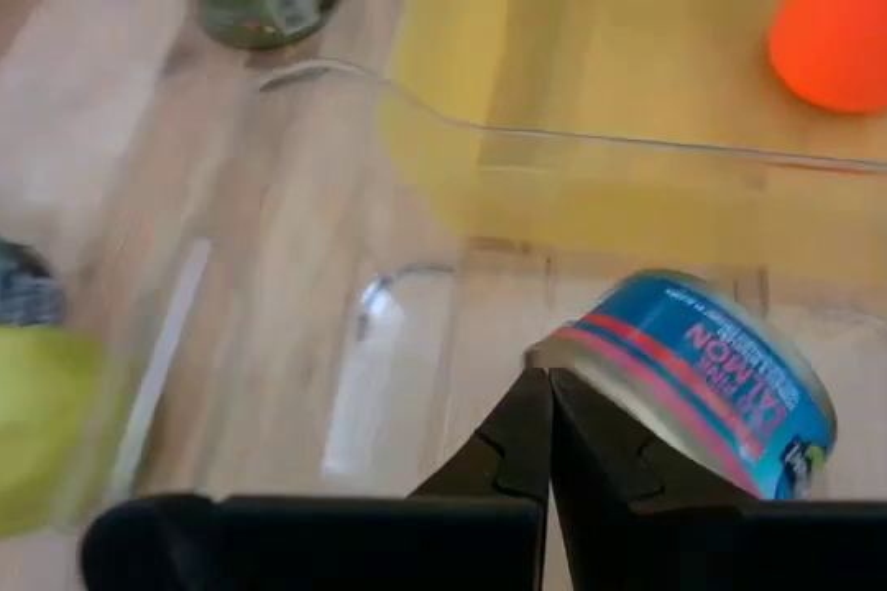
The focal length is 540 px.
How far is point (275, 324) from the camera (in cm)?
22.9
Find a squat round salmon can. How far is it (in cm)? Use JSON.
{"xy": [698, 368], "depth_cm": 12.4}
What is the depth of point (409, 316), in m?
0.227
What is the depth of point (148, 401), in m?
0.220
